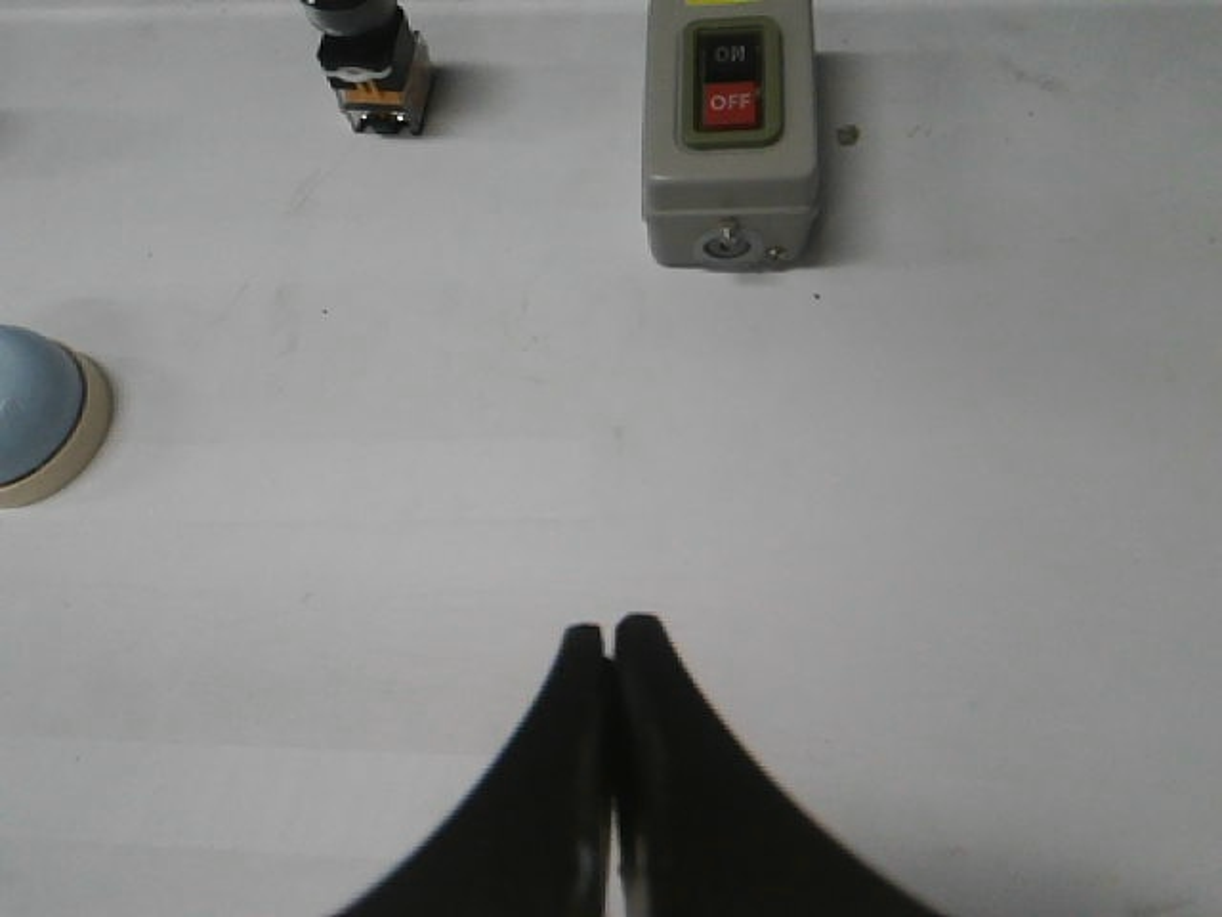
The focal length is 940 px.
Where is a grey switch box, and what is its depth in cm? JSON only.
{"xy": [732, 157], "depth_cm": 31.1}
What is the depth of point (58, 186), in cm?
39.4
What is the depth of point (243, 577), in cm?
31.7
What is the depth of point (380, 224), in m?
0.37
